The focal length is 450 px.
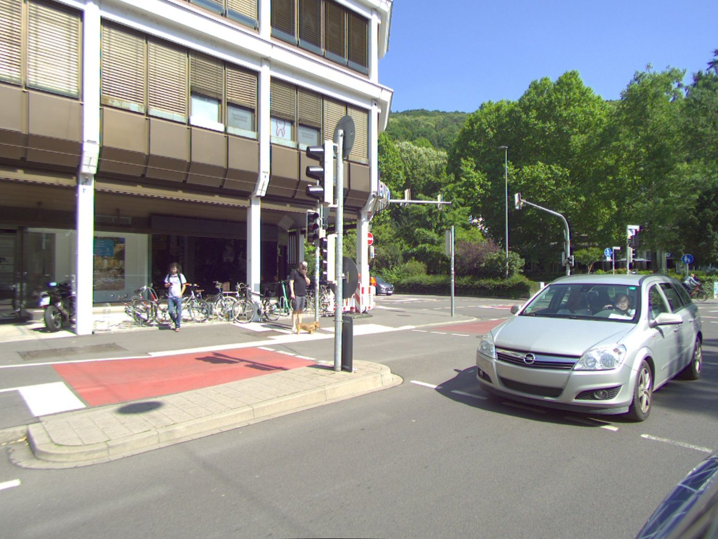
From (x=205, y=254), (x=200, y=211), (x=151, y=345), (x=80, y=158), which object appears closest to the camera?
(x=151, y=345)

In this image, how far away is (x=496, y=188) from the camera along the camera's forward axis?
76.3 m

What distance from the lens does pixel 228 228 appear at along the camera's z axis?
15644 mm

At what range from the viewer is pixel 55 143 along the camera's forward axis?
9.48 m

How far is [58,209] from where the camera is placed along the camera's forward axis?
12.2 meters

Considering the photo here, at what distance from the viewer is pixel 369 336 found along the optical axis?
11.1 metres

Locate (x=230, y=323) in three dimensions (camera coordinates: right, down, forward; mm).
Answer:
(-3699, 1508, 12683)

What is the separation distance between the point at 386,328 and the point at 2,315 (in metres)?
11.9

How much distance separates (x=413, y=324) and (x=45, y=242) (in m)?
11.6

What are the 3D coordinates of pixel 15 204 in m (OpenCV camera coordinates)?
(-9.26, -1.68, 11.48)

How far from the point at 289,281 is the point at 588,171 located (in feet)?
249

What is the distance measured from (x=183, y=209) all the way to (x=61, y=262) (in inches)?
158

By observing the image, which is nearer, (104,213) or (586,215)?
(104,213)

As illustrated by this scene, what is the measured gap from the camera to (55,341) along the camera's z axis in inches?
360

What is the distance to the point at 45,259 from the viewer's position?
48.4 ft

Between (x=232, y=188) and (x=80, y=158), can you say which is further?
(x=232, y=188)

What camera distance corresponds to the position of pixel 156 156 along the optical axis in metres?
11.0

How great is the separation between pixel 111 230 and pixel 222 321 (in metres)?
4.34

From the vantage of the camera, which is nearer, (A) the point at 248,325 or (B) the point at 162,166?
(B) the point at 162,166

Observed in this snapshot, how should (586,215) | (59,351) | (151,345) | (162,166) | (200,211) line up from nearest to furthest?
1. (59,351)
2. (151,345)
3. (162,166)
4. (200,211)
5. (586,215)

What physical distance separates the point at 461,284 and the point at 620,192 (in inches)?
1440

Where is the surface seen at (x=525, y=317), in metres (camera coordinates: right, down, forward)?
(2.08, 0.58, 5.73)

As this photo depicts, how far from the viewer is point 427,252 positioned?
4849 cm
